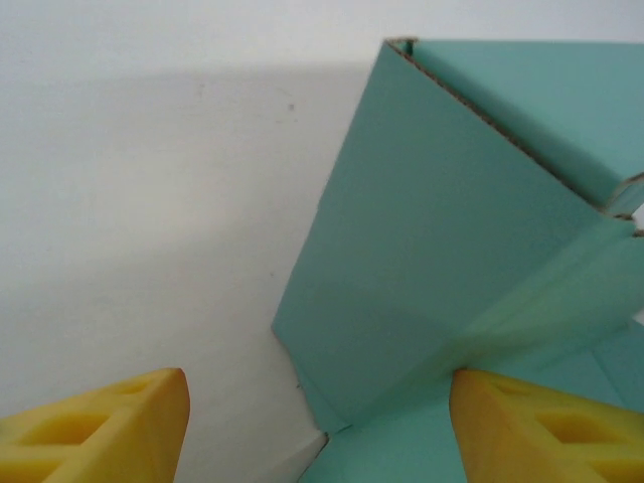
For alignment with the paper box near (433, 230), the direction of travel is right.
